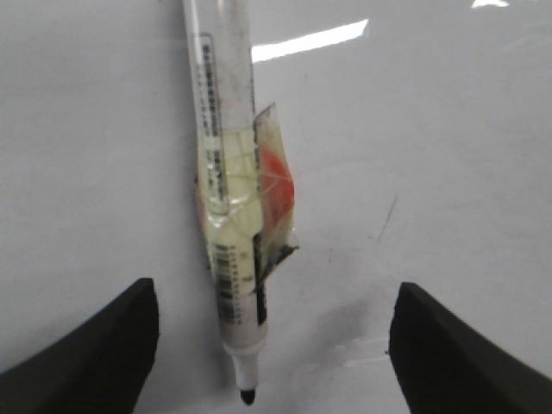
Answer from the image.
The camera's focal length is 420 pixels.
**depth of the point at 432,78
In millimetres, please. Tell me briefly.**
The range from the camera to the point at 432,78 is 140 mm.

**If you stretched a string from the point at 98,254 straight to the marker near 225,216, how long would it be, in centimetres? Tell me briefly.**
The marker near 225,216 lies at a distance from the point at 98,254 of about 5.1 cm.

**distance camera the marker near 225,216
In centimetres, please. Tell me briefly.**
The marker near 225,216 appears at a camera distance of 11.1 cm.

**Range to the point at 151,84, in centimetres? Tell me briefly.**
From the viewpoint of this photo, the point at 151,84 is 12.5 cm away.

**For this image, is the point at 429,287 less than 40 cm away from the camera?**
yes

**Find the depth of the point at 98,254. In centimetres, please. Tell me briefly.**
The estimated depth of the point at 98,254 from the camera is 13.4 cm.

